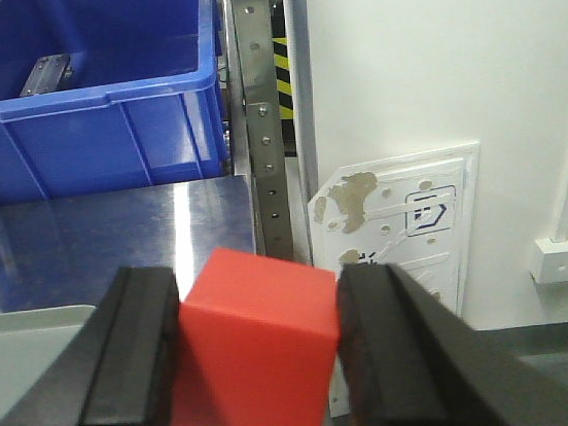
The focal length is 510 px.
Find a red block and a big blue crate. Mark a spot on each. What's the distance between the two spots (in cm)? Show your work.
Red block: pixel (260, 325), depth ≈ 9.5 cm
Big blue crate: pixel (137, 122), depth ≈ 61.1 cm
Difference in the image plane ≈ 16.4 cm
Depth difference = 61.1 - 9.5 = 51.6 cm
Distance = √(difference in the image plane² + depth difference²) = √(16.4² + 51.6²) = 54.1 cm
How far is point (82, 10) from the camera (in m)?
0.974
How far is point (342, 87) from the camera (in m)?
0.866
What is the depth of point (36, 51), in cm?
91.8
